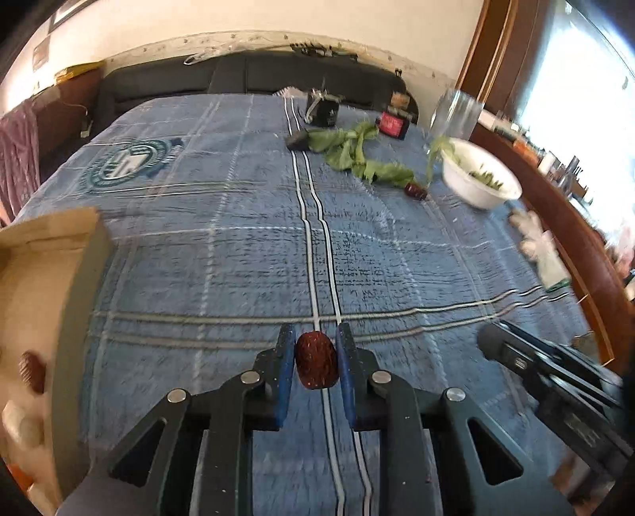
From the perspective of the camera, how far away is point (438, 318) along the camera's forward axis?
0.168 meters

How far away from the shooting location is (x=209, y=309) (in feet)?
0.463

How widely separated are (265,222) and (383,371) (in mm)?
150

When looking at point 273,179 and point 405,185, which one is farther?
point 405,185

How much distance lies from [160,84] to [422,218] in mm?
1381

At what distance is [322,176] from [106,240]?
222 millimetres

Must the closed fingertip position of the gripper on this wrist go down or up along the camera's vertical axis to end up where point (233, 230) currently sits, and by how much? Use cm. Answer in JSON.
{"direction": "up", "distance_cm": 6.3}

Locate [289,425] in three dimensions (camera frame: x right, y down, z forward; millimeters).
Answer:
(-14, 83, 108)

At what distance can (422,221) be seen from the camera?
0.240 m

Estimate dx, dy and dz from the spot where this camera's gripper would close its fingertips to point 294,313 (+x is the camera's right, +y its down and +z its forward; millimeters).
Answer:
(-13, -6, 21)

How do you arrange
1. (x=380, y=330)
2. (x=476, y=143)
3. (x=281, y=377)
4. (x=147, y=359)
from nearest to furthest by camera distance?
(x=281, y=377) → (x=147, y=359) → (x=380, y=330) → (x=476, y=143)

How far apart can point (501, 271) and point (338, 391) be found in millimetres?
224

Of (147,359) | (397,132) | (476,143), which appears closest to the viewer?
(147,359)

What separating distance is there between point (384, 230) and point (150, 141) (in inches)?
13.61

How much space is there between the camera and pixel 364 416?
64 millimetres

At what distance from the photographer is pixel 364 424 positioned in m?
0.064

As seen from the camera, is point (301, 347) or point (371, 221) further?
point (371, 221)

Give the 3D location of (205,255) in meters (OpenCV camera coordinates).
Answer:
(-0.079, -0.008, 0.163)

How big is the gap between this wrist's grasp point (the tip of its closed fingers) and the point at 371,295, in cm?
5.9

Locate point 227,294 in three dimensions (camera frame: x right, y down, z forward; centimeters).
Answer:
(-5.7, 1.8, 15.0)

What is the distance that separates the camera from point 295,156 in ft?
0.905

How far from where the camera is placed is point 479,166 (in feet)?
1.074

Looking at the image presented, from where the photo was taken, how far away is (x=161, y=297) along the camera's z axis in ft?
0.450

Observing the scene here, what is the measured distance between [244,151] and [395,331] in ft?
0.848

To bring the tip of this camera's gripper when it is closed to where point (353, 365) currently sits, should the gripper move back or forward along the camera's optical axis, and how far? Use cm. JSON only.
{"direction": "back", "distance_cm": 4.4}

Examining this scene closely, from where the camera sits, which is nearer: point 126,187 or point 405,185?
point 126,187

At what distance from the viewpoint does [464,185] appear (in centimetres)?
27.9
